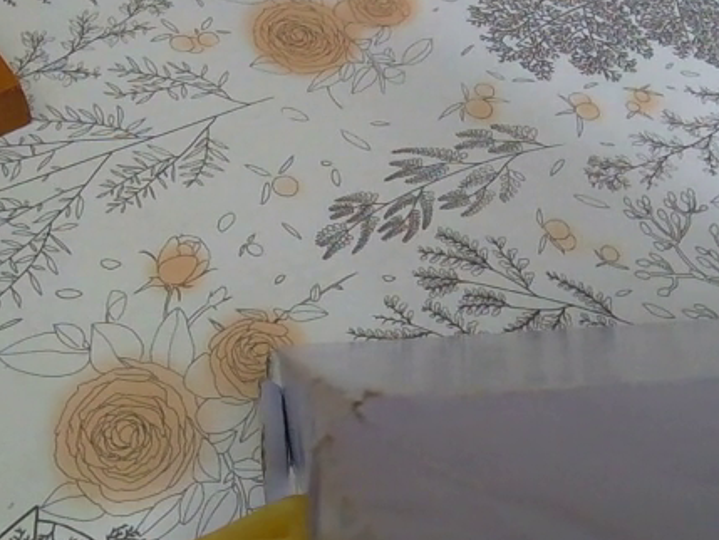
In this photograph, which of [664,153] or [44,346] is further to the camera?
[664,153]

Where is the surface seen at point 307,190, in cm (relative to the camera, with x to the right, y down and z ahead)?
(-1.9, -2.8, 22.9)

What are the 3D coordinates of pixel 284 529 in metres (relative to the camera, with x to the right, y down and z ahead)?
(-0.009, 0.032, 0.080)

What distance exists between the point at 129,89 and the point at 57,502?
14.7 cm

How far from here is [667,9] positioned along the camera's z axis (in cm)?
32.7

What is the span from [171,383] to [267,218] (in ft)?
0.214

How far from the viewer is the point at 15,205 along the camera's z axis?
203 mm

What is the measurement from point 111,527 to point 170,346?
5.3 cm

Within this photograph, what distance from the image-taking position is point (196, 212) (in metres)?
0.215

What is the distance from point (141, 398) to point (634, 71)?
0.819ft

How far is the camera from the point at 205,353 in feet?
0.627

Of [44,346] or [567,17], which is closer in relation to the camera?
[44,346]

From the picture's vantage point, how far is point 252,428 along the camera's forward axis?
0.182 m

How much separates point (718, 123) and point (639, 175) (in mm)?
56

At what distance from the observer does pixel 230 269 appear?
0.680 feet

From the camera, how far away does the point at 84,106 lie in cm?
22.8

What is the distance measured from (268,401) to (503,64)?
0.590 feet

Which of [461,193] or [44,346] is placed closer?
[44,346]

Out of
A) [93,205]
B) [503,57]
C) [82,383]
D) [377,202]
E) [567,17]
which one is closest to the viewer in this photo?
[82,383]

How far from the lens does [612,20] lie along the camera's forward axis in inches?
12.34

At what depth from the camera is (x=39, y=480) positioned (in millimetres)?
164

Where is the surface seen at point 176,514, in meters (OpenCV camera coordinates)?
(-0.048, 0.064, 0.167)

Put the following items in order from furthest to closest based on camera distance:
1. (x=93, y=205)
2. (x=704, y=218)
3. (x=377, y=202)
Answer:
(x=704, y=218) → (x=377, y=202) → (x=93, y=205)
